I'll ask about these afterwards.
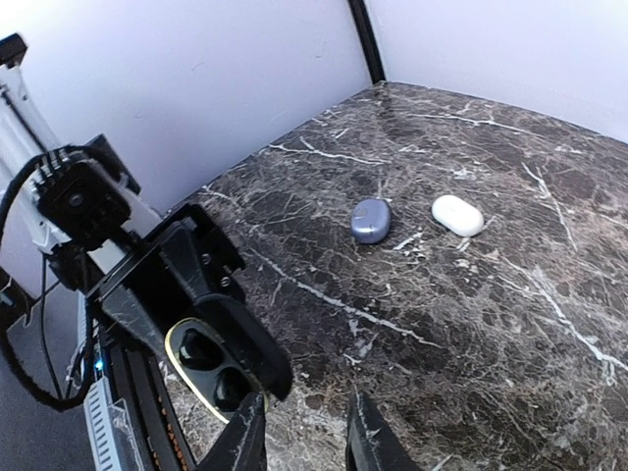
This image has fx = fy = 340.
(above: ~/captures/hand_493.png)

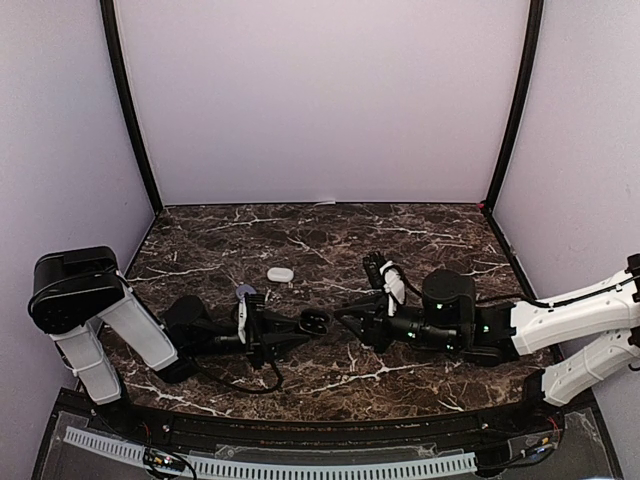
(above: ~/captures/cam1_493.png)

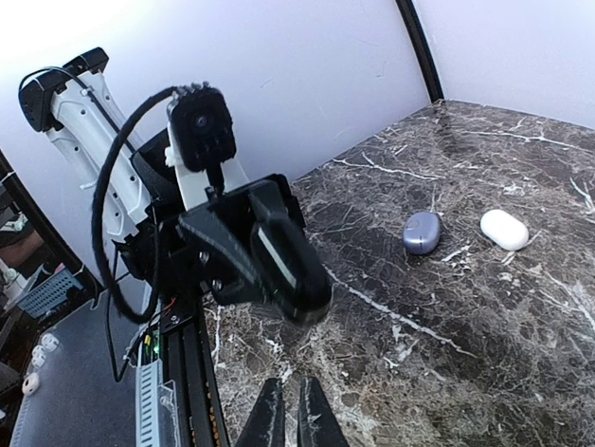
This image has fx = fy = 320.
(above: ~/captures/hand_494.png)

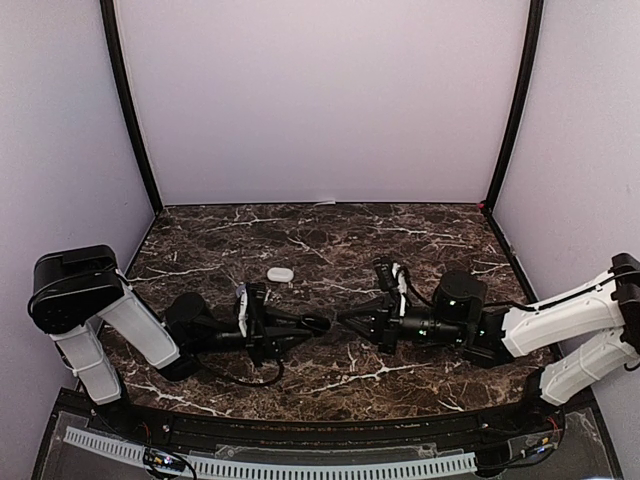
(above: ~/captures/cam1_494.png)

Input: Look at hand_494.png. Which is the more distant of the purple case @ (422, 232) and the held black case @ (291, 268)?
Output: purple case
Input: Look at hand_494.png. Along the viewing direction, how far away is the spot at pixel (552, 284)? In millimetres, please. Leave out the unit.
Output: 251
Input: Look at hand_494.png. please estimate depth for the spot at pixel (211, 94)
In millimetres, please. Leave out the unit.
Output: 180
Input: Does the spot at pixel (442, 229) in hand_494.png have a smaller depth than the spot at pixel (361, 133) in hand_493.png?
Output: Yes.
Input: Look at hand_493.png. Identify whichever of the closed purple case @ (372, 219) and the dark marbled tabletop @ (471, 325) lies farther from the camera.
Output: closed purple case
